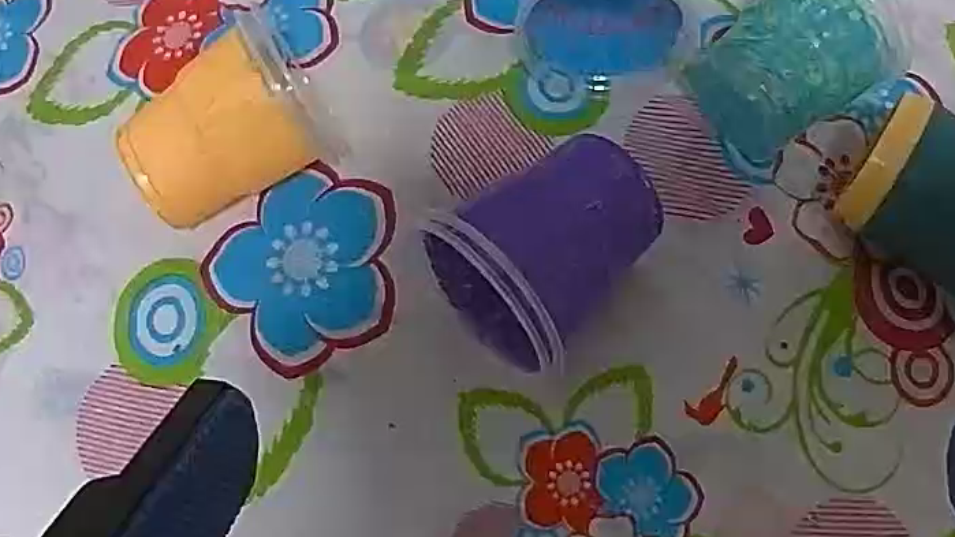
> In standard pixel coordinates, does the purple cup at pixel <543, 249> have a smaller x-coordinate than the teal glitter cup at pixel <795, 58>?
yes
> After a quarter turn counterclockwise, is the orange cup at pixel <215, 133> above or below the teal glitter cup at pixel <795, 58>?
below
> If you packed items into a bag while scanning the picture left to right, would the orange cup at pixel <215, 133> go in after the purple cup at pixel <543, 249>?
no
